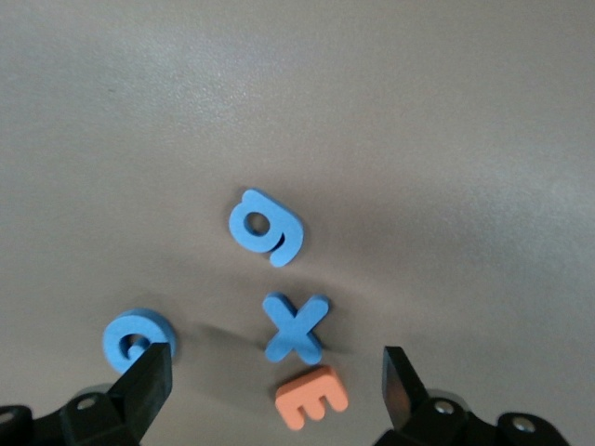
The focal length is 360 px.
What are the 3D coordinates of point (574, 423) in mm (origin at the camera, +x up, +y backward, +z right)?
(-96, -175, 133)

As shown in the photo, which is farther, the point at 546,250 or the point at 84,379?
the point at 84,379

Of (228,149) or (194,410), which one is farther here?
(194,410)

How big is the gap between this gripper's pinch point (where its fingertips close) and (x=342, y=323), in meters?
0.04

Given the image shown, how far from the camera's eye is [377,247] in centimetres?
16.2

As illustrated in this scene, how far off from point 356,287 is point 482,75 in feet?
0.34

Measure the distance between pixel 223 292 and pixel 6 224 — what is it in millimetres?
107

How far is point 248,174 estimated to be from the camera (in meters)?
0.16

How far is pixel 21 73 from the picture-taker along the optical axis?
155mm

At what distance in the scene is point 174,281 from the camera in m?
0.17

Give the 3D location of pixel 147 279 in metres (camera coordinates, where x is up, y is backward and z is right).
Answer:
(-0.025, -0.170, -0.072)

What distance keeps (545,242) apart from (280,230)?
4.63 inches

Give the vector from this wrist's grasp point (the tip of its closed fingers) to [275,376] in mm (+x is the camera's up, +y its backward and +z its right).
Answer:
(-11, -12, -2)

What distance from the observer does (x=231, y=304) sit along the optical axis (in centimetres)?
17.0

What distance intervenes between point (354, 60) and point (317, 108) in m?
0.02

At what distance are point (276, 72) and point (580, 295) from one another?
0.17 meters

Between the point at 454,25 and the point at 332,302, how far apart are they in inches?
5.03

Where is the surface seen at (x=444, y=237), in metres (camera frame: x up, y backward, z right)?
(-0.005, -0.160, 0.064)

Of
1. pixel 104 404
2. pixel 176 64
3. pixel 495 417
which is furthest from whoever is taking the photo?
pixel 495 417

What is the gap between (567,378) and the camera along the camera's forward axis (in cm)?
17.0

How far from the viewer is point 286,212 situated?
6.01 inches

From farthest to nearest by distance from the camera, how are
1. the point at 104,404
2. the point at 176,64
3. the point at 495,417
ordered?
the point at 495,417
the point at 176,64
the point at 104,404

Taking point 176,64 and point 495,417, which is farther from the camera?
point 495,417

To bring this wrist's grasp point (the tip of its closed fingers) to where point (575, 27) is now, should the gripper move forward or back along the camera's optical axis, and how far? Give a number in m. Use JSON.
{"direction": "back", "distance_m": 0.022}

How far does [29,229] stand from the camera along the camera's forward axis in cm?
16.8

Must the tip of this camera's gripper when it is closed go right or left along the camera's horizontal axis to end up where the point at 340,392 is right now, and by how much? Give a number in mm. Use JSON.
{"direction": "right", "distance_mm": 29}

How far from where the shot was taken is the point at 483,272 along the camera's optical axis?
162mm
